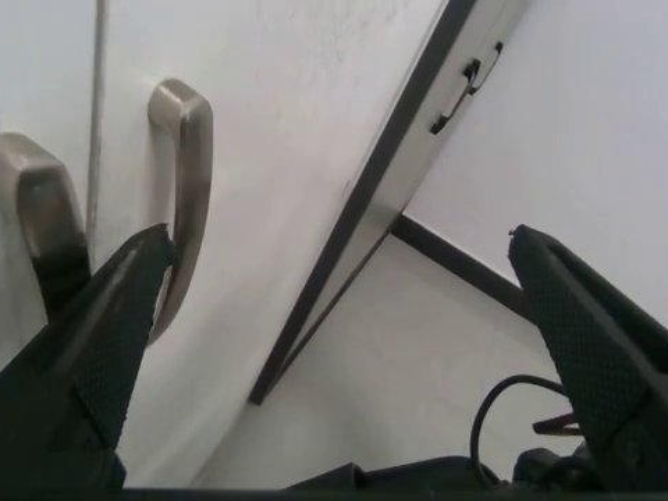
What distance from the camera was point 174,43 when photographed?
131 mm

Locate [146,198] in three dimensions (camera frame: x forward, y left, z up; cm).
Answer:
(15.4, 6.6, 1.8)

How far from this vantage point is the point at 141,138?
137 mm

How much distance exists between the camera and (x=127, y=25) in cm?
11.0

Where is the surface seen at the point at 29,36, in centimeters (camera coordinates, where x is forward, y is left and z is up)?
(8.8, 6.2, 4.3)

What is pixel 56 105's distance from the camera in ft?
0.335

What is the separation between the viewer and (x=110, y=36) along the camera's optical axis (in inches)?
4.22

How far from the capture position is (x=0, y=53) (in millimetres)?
84

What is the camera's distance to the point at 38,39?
0.090 meters

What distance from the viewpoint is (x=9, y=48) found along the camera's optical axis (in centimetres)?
8.5

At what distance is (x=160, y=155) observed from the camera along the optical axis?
15.2 centimetres

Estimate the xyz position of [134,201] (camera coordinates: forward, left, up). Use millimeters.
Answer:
(147, 67, 17)
